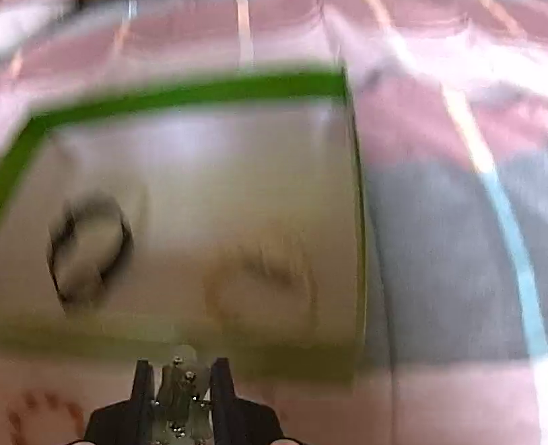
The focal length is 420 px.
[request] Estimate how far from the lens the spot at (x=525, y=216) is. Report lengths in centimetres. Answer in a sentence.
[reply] In this image, the depth of the spot at (x=525, y=216) is roughly 27.1 cm.
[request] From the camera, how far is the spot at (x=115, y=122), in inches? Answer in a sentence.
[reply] Along the camera's viewing axis, the spot at (x=115, y=122) is 13.0 in out.
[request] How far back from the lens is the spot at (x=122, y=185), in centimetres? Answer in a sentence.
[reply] Looking through the camera, the spot at (x=122, y=185) is about 33.9 cm away.
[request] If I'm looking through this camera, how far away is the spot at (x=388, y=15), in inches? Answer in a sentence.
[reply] The spot at (x=388, y=15) has a depth from the camera of 19.4 in.
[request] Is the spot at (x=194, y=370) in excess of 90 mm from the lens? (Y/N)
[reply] Y
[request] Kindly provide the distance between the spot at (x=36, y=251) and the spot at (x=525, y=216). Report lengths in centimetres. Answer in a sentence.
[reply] distance from the spot at (x=36, y=251) to the spot at (x=525, y=216) is roughly 38.9 cm
